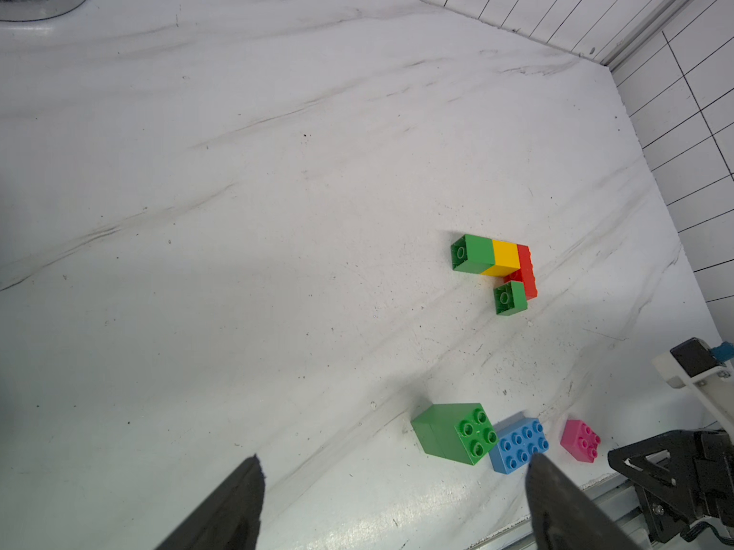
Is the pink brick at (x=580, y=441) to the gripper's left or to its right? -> Right
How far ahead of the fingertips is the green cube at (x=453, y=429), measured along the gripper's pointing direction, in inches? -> About 4.6 in
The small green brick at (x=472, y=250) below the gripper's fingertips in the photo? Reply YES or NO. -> NO
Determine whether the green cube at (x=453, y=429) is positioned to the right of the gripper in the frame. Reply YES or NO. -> YES
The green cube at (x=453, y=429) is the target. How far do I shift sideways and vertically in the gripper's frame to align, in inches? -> 2.2 in to the right, then 4.7 in down
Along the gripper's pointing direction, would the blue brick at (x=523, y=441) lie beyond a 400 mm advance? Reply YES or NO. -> NO
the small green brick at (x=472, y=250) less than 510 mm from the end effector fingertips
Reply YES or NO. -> YES
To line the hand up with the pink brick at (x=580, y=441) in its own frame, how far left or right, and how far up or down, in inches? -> 8.8 in to the right, then 8.6 in down
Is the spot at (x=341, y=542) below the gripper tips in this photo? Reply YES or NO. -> YES
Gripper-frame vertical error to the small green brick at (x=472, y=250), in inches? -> 1.6 in down
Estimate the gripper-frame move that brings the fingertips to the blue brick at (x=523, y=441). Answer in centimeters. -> 14.6 cm to the right, then 19.4 cm down, then 16.7 cm forward
